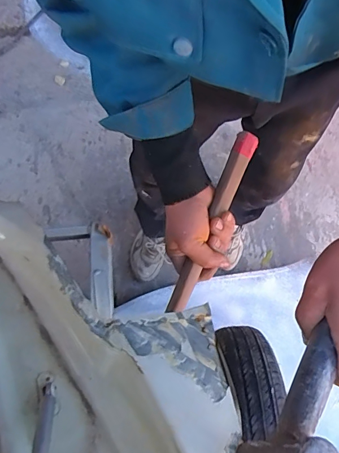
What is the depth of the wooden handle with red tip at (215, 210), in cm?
53.1
